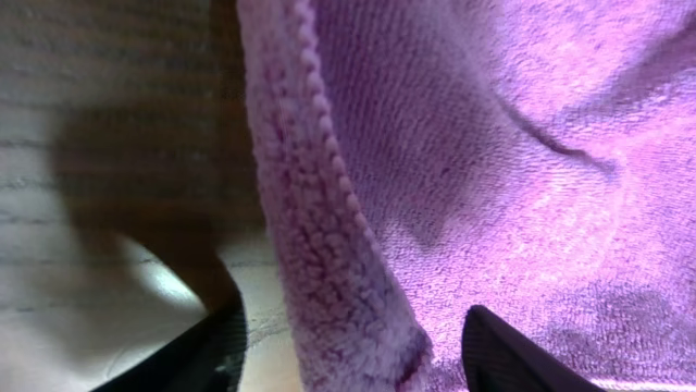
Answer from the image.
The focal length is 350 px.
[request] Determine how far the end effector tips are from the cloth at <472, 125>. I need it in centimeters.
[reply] approximately 6.3 cm
